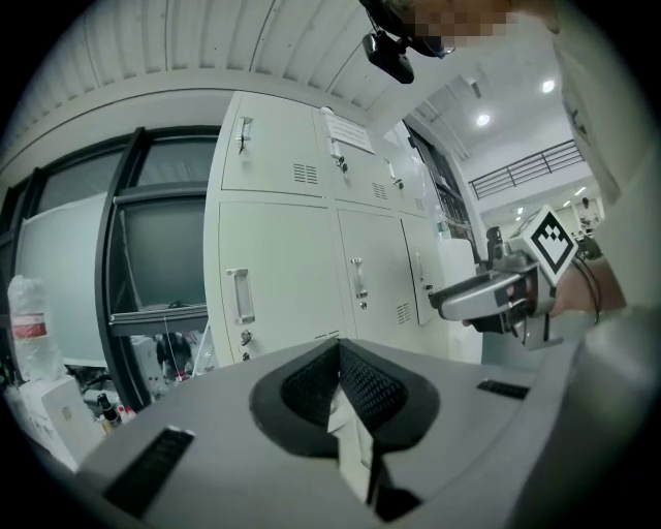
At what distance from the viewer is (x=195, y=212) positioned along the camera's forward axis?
86.6 centimetres

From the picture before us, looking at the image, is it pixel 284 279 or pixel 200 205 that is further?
pixel 200 205

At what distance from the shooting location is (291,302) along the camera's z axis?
0.327 metres

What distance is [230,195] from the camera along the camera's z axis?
11.51 inches

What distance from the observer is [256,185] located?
0.324 metres

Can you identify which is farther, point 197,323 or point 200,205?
point 200,205

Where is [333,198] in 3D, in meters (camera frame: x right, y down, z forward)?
(0.001, -0.189, 0.427)

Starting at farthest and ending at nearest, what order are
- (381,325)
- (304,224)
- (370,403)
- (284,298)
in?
(381,325) > (304,224) > (284,298) > (370,403)

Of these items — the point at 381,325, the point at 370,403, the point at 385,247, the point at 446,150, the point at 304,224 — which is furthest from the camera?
the point at 446,150

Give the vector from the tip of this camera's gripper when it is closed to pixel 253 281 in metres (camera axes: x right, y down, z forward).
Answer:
(-0.168, -0.020, 0.185)

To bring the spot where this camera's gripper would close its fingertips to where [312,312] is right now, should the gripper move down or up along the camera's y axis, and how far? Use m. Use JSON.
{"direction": "down", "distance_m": 0.055}

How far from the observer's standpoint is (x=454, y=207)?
135.15 inches

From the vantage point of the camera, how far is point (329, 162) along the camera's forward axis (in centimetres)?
44.7

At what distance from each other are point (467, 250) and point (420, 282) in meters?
0.642

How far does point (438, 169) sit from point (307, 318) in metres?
5.575

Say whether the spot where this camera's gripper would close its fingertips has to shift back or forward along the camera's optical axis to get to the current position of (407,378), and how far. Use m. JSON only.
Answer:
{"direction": "back", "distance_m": 0.057}

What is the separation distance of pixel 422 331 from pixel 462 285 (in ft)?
1.459

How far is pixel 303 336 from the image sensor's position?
32.5 centimetres

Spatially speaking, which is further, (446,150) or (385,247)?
(446,150)

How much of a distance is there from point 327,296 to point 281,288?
11.2 cm

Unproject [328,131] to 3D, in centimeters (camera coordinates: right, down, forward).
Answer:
(-1.4, -49.0, 47.2)

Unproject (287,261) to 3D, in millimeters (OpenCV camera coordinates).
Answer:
(-100, -7, 336)

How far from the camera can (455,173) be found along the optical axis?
13.447 feet

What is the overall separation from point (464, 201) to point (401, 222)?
5.737 m

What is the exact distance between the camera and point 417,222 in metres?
0.646

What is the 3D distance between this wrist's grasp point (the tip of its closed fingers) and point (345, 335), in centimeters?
29.6

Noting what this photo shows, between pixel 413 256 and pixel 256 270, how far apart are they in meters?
0.553
